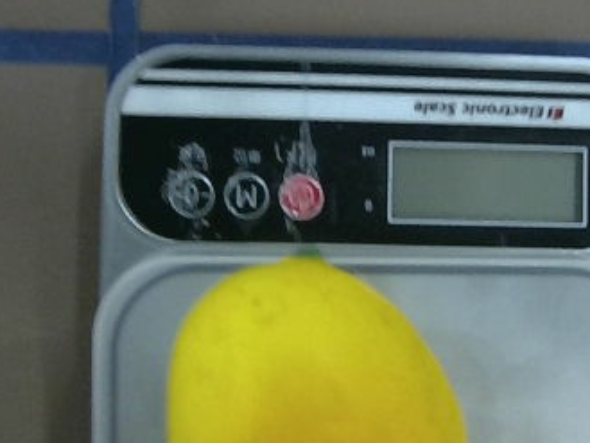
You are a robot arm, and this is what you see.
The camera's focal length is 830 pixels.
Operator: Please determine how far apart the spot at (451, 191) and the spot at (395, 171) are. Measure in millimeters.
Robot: around 16 mm
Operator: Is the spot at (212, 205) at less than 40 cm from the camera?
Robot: yes
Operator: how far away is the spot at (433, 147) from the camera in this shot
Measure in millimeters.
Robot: around 218 mm
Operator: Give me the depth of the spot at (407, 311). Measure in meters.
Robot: around 0.211 m
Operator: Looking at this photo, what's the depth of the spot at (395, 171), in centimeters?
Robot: around 21.8 cm
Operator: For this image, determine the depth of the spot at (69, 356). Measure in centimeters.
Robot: around 24.4 cm
